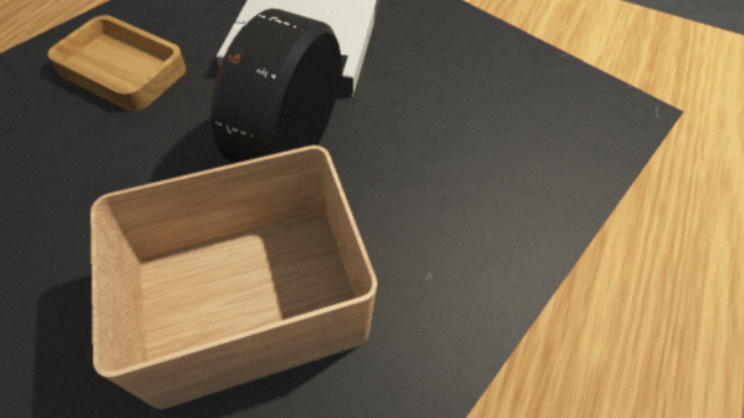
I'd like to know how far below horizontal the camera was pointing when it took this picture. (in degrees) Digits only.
58
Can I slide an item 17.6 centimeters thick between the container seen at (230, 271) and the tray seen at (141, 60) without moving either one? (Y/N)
N
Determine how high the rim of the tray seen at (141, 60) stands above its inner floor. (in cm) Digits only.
1.1
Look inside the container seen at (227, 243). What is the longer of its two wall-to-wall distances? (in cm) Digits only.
9.9
